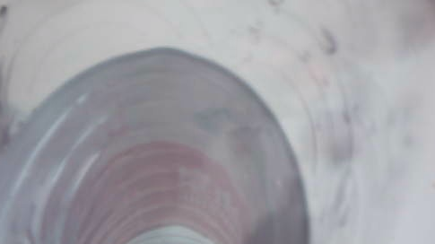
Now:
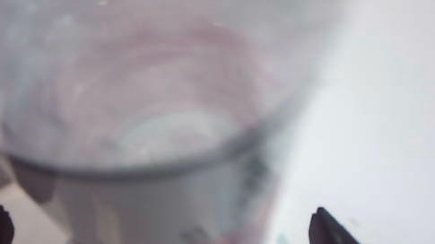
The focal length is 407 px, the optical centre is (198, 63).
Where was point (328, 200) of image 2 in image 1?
out of view
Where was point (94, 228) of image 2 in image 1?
out of view
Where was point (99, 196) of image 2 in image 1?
out of view
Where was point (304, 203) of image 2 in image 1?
out of view
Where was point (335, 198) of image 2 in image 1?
out of view
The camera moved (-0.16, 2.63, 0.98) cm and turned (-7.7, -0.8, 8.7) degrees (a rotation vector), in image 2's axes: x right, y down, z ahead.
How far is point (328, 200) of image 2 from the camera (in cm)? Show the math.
Same point in image 1: out of view, so can't triangulate
Depth ≈ 16.6 cm
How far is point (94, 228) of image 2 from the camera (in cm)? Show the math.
Same point in image 1: out of view, so can't triangulate
Depth ≈ 16.3 cm
